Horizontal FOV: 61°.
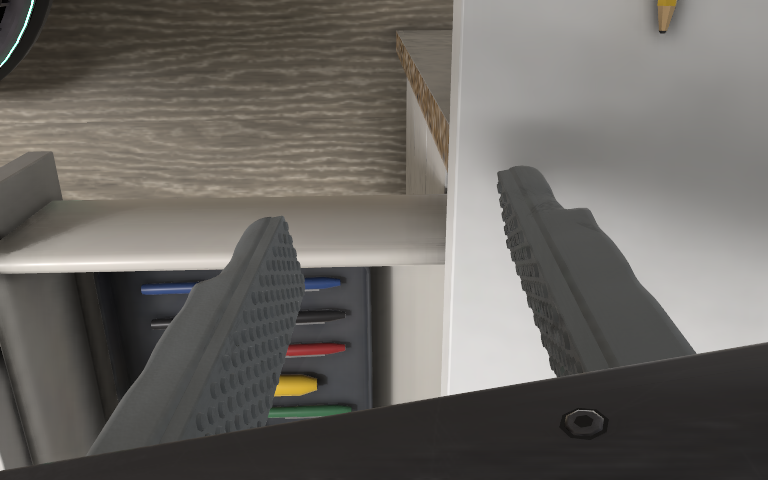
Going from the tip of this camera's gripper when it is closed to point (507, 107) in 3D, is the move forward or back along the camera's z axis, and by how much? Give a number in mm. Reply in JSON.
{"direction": "forward", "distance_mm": 107}

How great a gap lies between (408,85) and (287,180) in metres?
0.28

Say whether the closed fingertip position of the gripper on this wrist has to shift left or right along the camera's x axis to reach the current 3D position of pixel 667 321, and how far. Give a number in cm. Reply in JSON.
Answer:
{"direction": "right", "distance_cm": 3.8}

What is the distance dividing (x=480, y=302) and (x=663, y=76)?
135 mm

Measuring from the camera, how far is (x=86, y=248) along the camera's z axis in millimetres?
382

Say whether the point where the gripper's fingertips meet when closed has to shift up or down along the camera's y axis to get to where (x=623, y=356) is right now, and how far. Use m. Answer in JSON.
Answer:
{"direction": "down", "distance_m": 0.019}

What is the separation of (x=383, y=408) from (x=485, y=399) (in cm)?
1.2

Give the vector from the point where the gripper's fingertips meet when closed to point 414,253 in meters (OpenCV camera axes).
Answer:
(0.014, 0.010, 0.192)

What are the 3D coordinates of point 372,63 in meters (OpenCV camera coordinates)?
(-0.017, -0.261, 0.965)

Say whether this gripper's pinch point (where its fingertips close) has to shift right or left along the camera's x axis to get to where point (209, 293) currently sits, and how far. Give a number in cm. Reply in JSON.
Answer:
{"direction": "left", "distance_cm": 4.2}

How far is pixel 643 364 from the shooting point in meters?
0.07

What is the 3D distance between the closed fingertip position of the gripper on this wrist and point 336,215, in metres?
0.25

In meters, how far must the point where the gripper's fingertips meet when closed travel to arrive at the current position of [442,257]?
0.20

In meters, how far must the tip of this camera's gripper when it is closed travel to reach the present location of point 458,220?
0.13

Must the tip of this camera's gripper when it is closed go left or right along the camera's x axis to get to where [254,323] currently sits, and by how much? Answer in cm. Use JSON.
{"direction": "left", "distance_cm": 3.2}

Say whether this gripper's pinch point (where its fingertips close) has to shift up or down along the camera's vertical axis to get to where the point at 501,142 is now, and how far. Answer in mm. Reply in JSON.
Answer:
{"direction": "up", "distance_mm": 42}

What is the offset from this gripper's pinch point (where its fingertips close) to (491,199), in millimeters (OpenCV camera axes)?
(47, -17, 123)

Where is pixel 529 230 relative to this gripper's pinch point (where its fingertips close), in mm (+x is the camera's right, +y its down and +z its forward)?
(27, 0, -48)

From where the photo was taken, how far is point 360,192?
104.1 cm

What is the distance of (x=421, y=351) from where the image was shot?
0.51 meters
